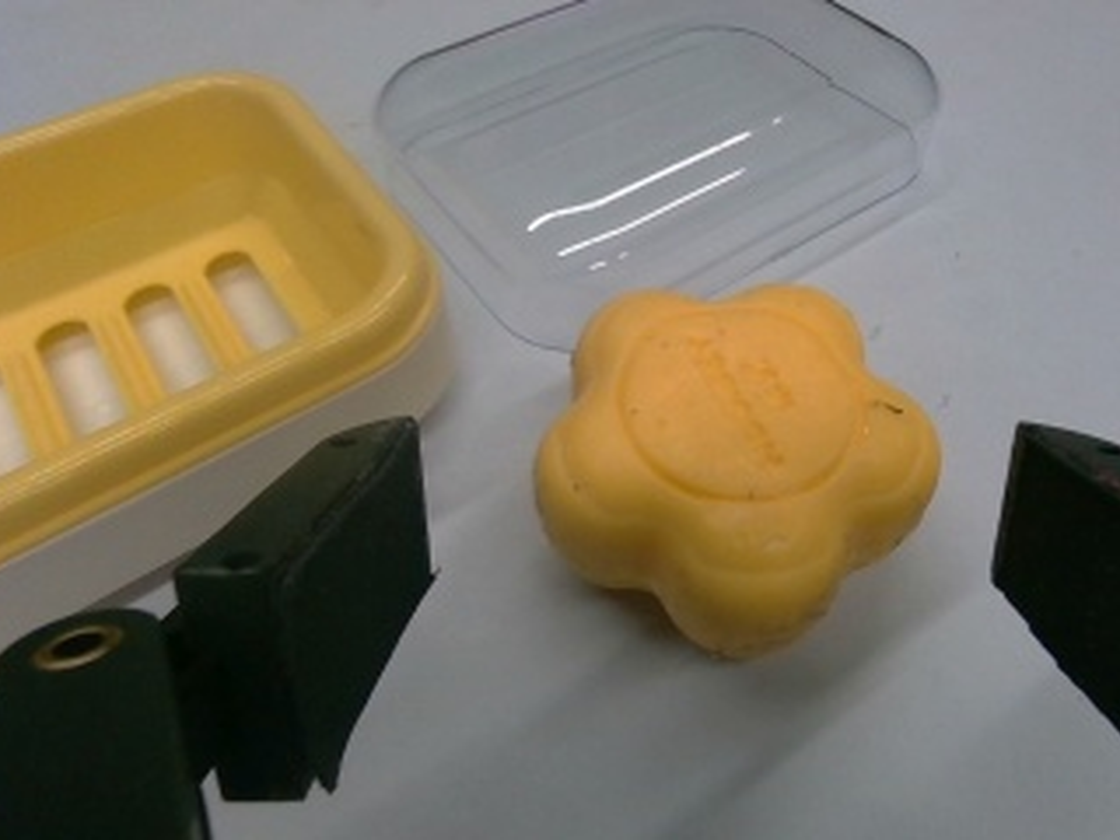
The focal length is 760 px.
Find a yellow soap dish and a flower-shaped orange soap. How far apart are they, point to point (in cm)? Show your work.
Yellow soap dish: at (106, 351), depth ≈ 15.4 cm
Flower-shaped orange soap: at (740, 460), depth ≈ 11.1 cm
Difference across the image ≈ 12.5 cm
Depth difference = 15.4 - 11.1 = 4.3 cm
Distance = sqrt(difference across the image^2 + depth difference^2) = sqrt(12.5^2 + 4.3^2) = 13.2 cm
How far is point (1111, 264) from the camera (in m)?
0.186
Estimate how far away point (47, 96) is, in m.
0.219
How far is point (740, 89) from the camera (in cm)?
22.5
